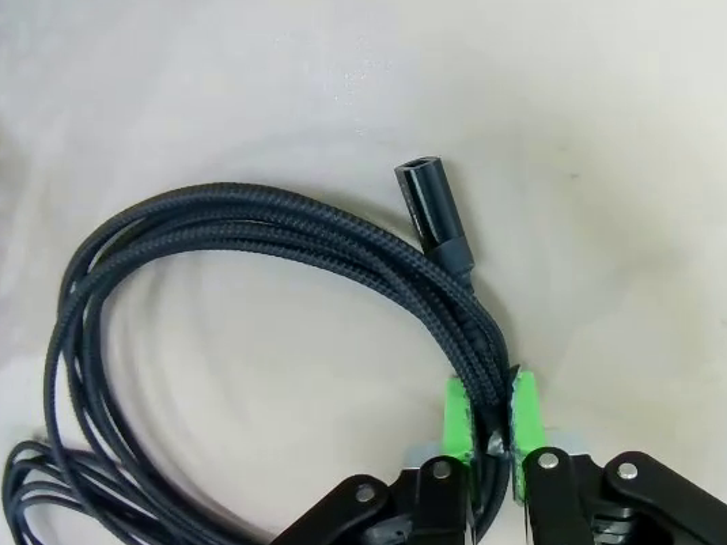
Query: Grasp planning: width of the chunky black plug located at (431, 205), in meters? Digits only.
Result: 0.012
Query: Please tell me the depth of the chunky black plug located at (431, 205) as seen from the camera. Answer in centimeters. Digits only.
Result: 12.9
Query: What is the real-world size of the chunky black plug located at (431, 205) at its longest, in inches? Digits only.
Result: 1.3
